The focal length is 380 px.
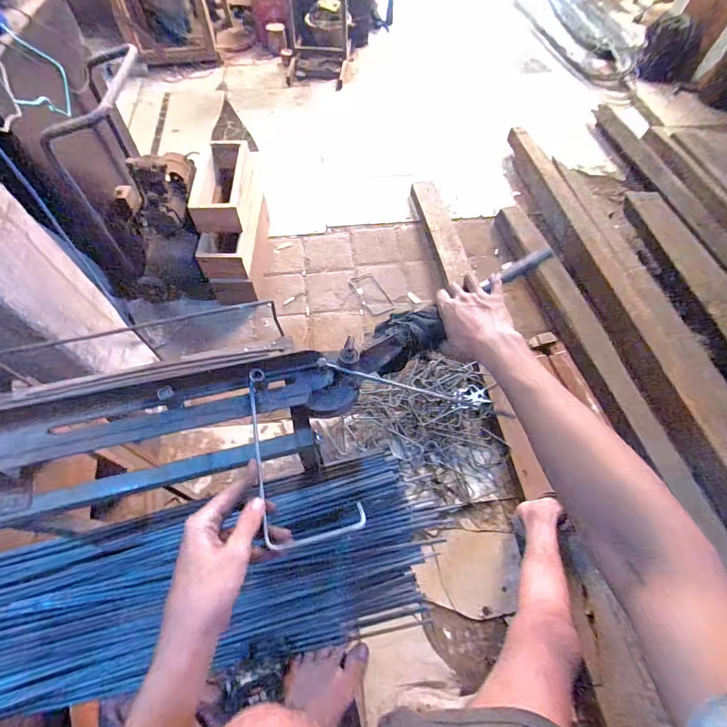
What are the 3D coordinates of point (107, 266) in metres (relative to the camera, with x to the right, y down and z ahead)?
(-0.886, -0.337, 1.317)

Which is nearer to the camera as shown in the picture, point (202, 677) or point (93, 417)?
point (202, 677)

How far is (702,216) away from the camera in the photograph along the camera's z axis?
5.429ft

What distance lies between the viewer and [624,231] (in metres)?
1.91

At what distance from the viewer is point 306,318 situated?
57.34 inches

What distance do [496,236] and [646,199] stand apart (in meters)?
0.73

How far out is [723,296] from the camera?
165.5 cm

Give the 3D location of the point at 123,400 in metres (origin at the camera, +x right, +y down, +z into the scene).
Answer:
(-0.288, 0.044, 0.455)

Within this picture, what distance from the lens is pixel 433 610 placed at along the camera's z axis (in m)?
1.03

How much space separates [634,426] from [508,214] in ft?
3.16

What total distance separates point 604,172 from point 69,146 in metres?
2.35

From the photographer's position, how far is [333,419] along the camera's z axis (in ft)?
4.03

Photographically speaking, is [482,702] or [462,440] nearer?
[482,702]

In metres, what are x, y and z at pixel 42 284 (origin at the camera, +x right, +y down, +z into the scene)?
(-0.654, -0.161, 0.774)

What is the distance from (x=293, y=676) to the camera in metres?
0.50

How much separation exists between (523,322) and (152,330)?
1.43 metres

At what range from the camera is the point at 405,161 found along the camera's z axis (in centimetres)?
230.0

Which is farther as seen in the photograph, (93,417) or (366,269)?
(366,269)

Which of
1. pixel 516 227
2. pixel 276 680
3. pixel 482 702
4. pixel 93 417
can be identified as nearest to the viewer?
pixel 93 417

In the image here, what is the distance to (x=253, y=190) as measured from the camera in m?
1.45

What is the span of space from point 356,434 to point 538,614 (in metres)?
0.69

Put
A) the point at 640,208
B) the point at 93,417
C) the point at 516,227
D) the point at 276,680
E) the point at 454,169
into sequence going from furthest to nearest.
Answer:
the point at 454,169, the point at 640,208, the point at 516,227, the point at 276,680, the point at 93,417

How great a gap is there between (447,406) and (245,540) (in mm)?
996
